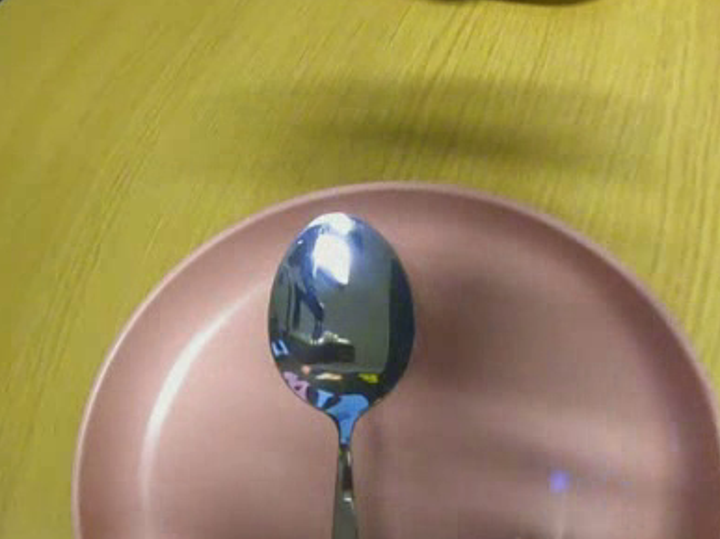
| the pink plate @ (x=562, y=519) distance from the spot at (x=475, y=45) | 22.6 centimetres |
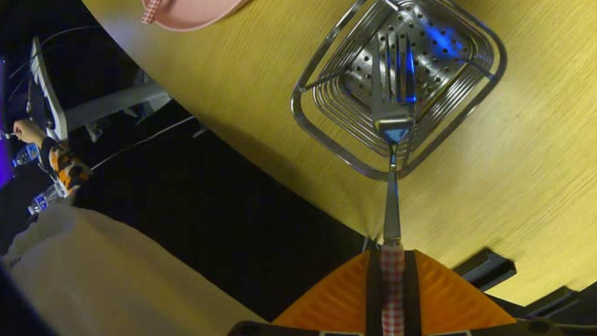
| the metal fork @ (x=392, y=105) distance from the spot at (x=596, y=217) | 23.4 centimetres |
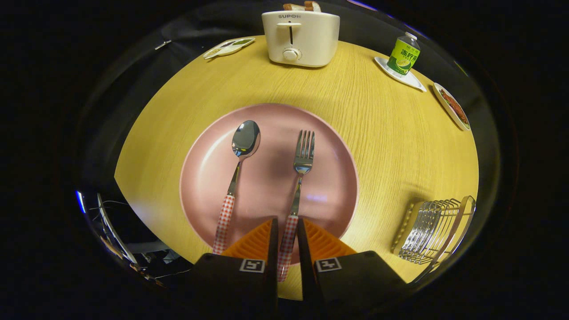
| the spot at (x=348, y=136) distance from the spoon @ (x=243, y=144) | 13.2 centimetres |
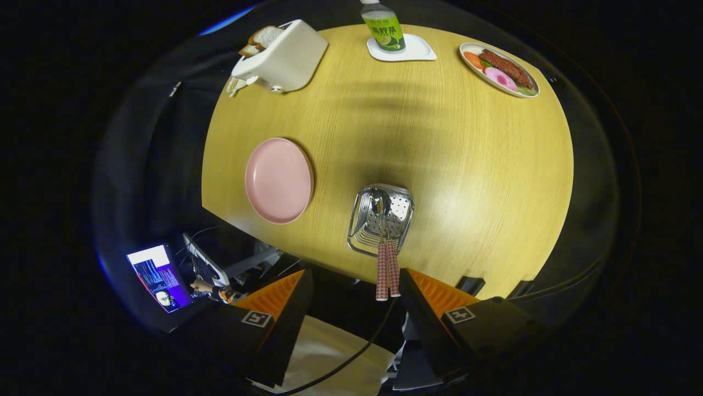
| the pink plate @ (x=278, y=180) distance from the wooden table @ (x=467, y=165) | 38.3 centimetres |
